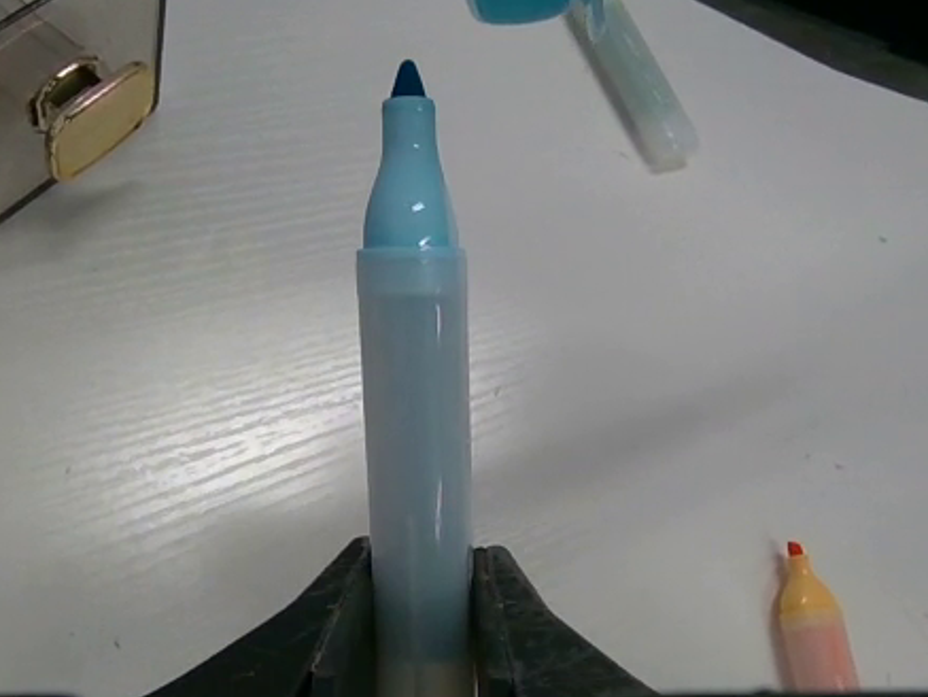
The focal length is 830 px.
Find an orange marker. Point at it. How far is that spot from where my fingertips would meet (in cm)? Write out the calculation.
Where the fingertips would meet: at (429, 559), depth ≈ 14.9 cm
Orange marker: at (812, 632), depth ≈ 28.5 cm
Forward = object depth - fingertip depth = 28.5 - 14.9 = 13.6 cm
Right of the fingertips ≈ 12.6 cm
Down from the fingertips ≈ 4.0 cm
Distance = √(forward² + right² + down²) = √(13.6² + 12.6² + 4.0²) = 19.0 cm
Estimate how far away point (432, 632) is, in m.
0.100
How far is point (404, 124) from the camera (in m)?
0.106
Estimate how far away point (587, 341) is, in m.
0.304
